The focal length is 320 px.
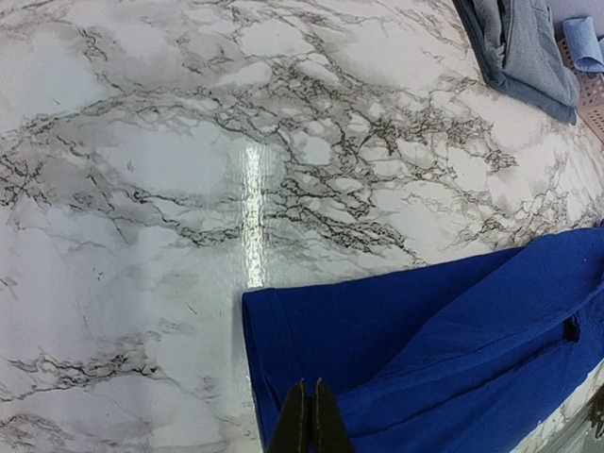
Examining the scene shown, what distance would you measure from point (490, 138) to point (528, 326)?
198 millimetres

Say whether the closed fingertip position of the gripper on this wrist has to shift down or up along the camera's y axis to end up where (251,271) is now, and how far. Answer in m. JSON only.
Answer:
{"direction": "up", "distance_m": 0.030}

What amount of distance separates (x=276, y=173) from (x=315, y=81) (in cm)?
8.2

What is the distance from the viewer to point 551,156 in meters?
0.35

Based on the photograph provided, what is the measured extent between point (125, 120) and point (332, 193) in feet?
0.48

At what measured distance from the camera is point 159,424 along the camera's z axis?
0.15 meters

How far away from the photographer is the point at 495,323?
242 mm

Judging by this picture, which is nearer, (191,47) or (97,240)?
(97,240)

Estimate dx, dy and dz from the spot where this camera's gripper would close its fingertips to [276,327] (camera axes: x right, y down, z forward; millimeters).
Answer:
(-20, 4, 93)

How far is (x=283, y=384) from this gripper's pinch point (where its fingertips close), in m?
0.10

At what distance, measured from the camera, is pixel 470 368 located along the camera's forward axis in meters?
0.24

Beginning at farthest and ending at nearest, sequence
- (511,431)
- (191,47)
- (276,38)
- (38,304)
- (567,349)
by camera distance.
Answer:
(567,349)
(511,431)
(276,38)
(191,47)
(38,304)

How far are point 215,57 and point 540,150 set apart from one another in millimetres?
401

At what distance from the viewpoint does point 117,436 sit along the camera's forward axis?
0.14 m

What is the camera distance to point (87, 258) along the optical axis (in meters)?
0.15

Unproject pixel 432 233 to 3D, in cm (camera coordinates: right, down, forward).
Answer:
(10.0, 0.1, 24.1)

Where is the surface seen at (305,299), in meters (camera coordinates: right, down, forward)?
(-0.002, 0.042, 0.196)

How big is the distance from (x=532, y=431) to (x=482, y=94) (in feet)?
1.38

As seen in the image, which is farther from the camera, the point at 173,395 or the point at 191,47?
the point at 191,47

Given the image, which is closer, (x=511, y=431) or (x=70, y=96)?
(x=70, y=96)

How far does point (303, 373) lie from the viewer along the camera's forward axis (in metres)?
0.19

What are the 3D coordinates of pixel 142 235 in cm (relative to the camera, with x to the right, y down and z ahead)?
(-9.5, 0.1, 16.7)

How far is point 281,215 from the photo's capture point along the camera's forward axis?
7.82 inches

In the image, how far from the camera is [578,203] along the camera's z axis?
373mm

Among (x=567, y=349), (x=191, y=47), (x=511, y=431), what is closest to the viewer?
(x=191, y=47)

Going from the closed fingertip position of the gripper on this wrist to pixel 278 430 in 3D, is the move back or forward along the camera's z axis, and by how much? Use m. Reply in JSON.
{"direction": "back", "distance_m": 0.027}

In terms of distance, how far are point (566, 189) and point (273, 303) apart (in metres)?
0.45
